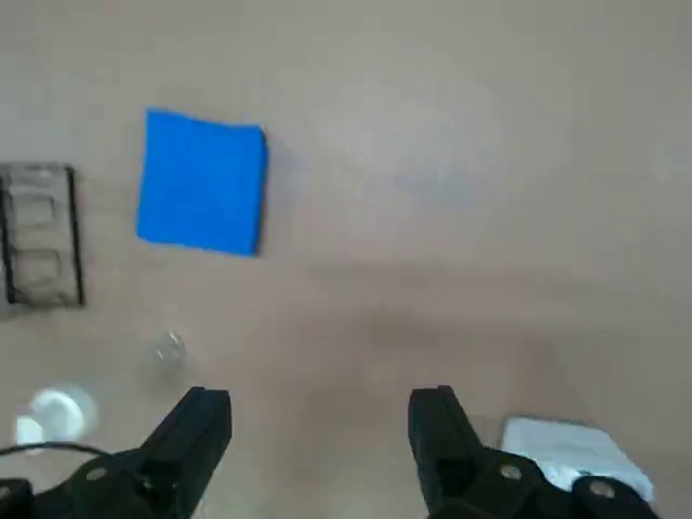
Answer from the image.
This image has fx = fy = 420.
### Camera-to-blue cloth range?
a. 30 centimetres
b. 116 centimetres
c. 59 centimetres
c.

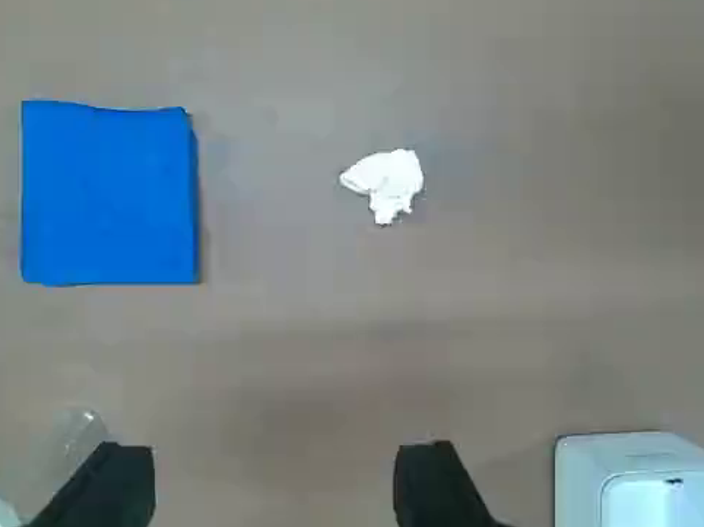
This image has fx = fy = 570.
### Camera-to-white used tissue range?
a. 98 centimetres
b. 38 centimetres
c. 158 centimetres
d. 61 centimetres
d.

